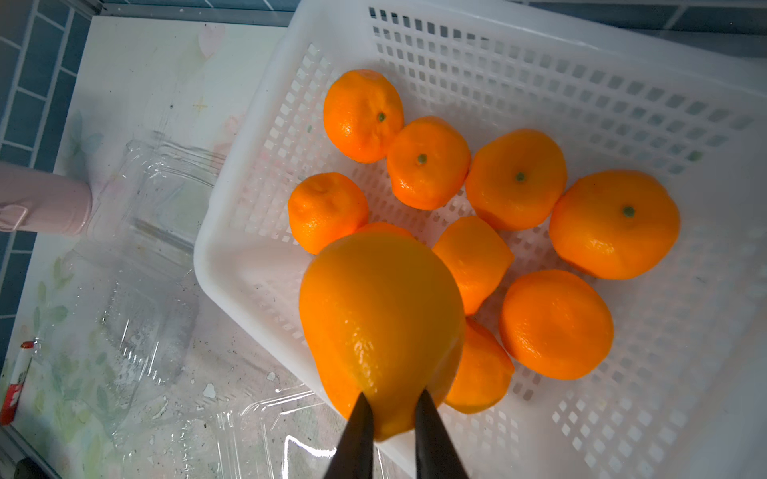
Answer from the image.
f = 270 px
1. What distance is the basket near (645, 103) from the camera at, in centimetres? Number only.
16.8
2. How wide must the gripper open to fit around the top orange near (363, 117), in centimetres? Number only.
6.9
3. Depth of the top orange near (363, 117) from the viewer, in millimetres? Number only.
236
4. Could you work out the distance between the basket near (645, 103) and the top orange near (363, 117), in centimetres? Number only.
19.5
